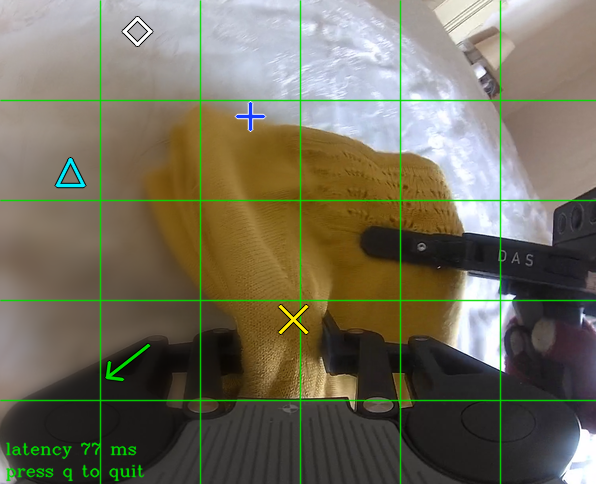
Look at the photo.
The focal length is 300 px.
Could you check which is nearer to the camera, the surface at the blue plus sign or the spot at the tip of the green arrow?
The spot at the tip of the green arrow.
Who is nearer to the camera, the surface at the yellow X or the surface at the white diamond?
The surface at the yellow X.
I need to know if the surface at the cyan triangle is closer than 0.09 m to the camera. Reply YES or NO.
NO.
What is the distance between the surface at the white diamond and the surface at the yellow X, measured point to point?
About 0.249 m.
